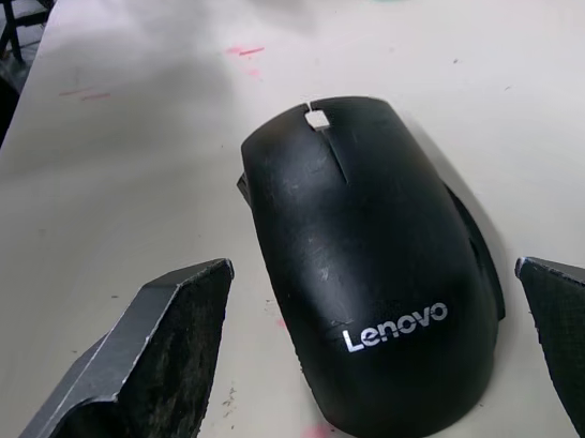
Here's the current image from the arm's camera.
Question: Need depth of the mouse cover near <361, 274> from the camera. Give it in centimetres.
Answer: I'd estimate 11.5 cm.

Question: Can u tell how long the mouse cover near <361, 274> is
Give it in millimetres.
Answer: About 120 mm, I think.

